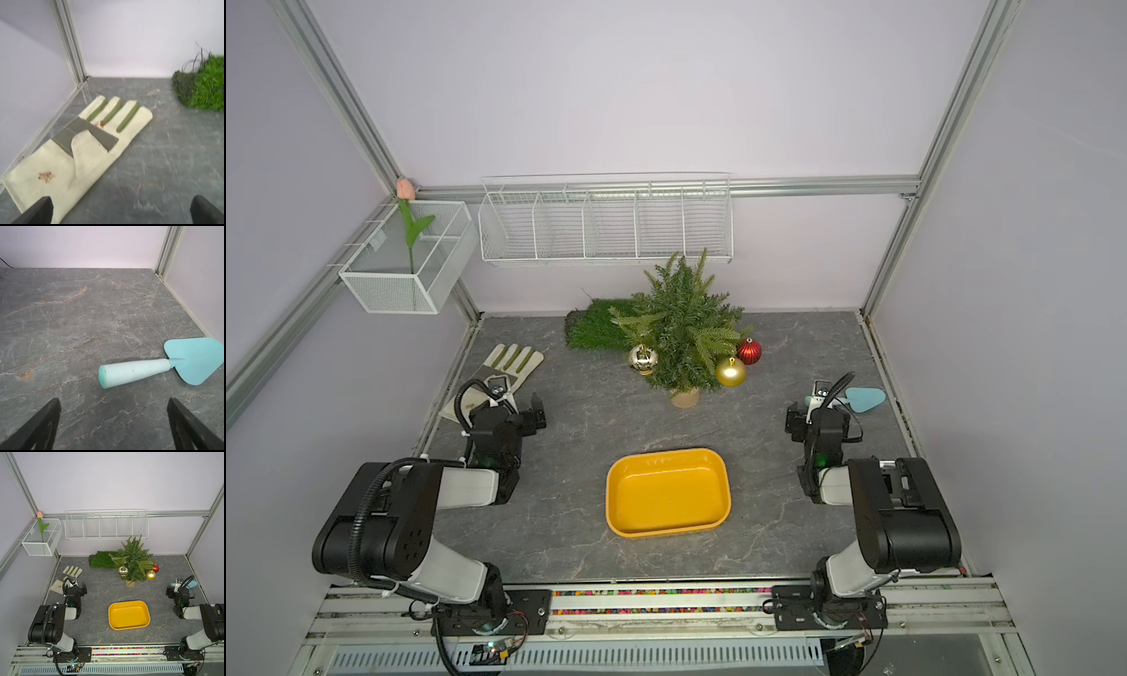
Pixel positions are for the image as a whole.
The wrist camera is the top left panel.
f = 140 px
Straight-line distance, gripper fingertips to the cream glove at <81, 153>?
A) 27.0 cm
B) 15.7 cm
B
